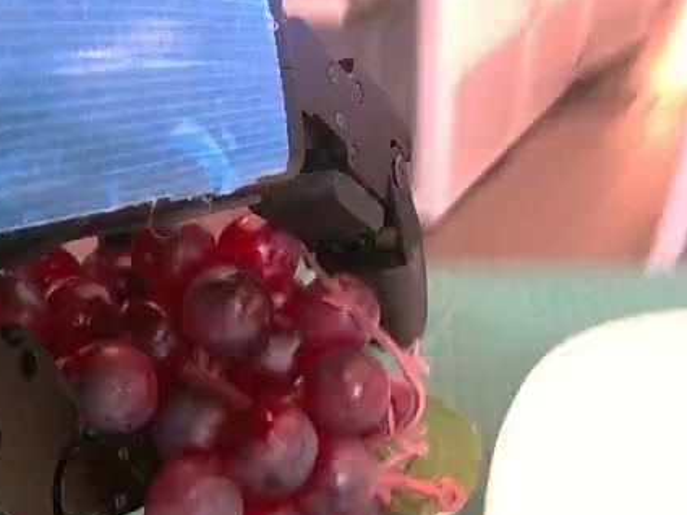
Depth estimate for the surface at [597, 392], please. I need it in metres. 0.236 metres from the camera.
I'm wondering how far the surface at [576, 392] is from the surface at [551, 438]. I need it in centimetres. It's about 2.3 centimetres.
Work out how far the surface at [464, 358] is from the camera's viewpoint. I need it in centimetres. The depth is 32.6 centimetres.
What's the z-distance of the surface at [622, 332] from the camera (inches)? About 9.8 inches from the camera.
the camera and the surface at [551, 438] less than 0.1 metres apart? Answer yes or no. No.
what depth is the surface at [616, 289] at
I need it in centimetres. Around 37.1 centimetres.
